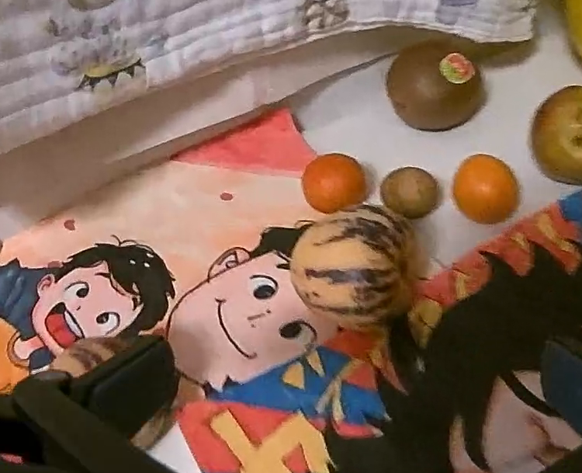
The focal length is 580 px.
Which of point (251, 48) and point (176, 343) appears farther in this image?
point (251, 48)

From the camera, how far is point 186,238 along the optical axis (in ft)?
1.029

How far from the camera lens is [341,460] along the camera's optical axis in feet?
0.674

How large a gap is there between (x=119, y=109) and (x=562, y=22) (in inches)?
14.14

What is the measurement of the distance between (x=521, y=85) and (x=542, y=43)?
0.227ft

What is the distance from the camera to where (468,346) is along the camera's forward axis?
0.227 metres

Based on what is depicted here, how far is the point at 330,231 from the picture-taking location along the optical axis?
9.06 inches

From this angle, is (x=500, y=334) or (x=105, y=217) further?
(x=105, y=217)

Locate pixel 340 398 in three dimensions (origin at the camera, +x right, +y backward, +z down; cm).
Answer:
(1.9, -22.5, 6.5)

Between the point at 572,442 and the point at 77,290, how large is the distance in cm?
25.0

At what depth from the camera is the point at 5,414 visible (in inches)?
3.56

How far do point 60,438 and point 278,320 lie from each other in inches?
7.29

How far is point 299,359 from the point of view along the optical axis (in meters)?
0.243

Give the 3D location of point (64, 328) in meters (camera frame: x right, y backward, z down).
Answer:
(-0.118, -0.278, 0.048)

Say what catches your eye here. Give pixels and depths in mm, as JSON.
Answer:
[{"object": "striped round fruit", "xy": [354, 267], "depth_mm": 219}, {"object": "pear", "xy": [576, 133], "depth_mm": 261}, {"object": "sticker", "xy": [457, 70], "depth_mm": 322}, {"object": "small brown fruit", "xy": [409, 192], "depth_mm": 285}]

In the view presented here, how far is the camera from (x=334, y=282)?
0.728 feet

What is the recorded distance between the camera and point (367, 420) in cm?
21.6

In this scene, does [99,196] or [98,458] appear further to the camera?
[99,196]
